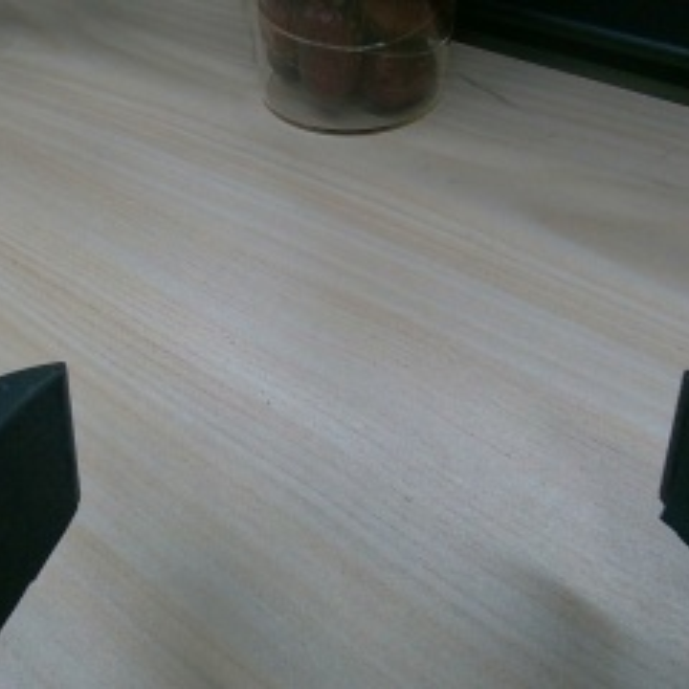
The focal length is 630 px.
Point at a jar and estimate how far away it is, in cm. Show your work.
Position in the image: (354, 53)
Endpoints: (259, 66), (443, 66)
Span in pixels = 443 - 259 = 184 px
Real span: about 6.0 cm
Depth = focal length * real span / span in pixels = 630 * 6.0 / 184 = 20.5 cm
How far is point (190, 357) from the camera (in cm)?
14.7
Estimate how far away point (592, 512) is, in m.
0.118
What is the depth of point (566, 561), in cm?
11.3
